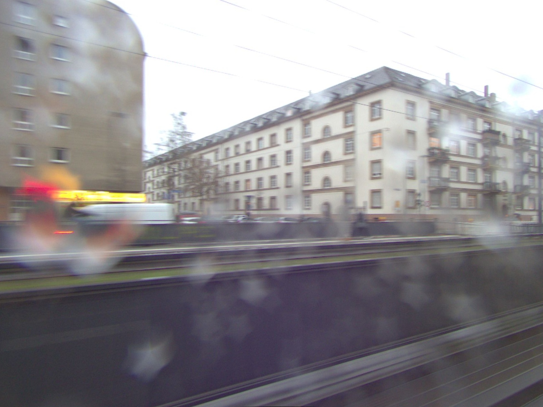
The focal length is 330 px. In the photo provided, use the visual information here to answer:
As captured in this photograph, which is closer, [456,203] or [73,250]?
[73,250]

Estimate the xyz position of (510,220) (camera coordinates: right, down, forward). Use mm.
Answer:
(18162, 1229, 24843)

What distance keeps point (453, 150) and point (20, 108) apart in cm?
4448

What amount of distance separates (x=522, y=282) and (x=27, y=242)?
507 inches

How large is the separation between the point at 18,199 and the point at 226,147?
39.1m

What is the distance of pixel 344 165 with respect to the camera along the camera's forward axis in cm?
4031

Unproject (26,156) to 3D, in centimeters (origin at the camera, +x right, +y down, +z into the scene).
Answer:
(-1932, -361, 2710)

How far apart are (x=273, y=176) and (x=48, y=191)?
30.3 m

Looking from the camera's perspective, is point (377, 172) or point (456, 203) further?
point (456, 203)

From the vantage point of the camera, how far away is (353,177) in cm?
3913

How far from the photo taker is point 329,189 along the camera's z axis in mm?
42040

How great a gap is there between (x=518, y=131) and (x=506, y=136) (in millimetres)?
3581

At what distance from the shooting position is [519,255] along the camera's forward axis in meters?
3.84

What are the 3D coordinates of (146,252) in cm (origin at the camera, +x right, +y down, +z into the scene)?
(-376, 141, 1019)

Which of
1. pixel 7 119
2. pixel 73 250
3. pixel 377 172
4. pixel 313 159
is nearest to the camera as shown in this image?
pixel 73 250

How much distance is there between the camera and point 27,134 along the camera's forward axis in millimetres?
27008

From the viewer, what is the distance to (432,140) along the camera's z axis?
38931mm

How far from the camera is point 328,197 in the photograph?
42.2m

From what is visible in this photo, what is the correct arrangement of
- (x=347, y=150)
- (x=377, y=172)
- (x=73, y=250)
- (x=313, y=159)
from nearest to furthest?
(x=73, y=250) → (x=377, y=172) → (x=347, y=150) → (x=313, y=159)

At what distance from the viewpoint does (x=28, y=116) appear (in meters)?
29.6

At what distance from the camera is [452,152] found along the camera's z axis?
132ft

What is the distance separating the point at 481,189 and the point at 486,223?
778 inches
